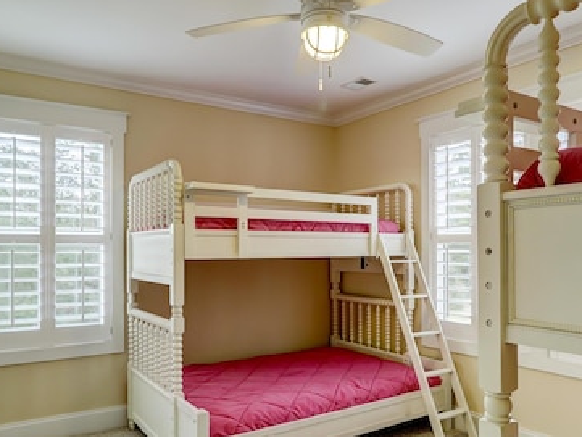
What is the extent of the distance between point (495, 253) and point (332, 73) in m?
2.94

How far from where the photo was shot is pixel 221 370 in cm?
377

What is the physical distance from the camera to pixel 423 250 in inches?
155

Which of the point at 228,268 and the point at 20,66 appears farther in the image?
the point at 228,268

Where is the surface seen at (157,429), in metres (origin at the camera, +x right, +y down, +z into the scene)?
(-0.87, 1.38, 3.14)

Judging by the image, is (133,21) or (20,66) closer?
(133,21)

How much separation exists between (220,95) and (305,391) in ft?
8.36

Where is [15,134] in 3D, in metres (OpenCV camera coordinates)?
(-1.89, -0.56, 3.58)

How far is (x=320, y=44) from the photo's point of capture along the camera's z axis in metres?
2.33

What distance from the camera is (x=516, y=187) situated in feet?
3.78

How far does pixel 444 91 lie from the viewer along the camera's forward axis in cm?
389

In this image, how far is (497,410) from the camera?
3.56ft

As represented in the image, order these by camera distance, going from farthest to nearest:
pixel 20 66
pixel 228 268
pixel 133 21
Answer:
pixel 228 268 → pixel 20 66 → pixel 133 21

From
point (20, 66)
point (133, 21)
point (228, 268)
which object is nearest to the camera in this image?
point (133, 21)

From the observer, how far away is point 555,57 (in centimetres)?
108

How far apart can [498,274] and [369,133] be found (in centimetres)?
364

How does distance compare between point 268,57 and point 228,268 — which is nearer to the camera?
point 268,57

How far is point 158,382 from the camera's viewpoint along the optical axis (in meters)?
3.18

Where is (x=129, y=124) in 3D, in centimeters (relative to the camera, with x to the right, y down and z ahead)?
(-124, -71, 400)

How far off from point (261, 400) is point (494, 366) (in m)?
2.13

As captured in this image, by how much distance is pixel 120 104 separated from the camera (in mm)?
3987

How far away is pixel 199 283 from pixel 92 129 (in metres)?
1.41

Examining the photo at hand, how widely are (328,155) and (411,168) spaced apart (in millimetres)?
1113
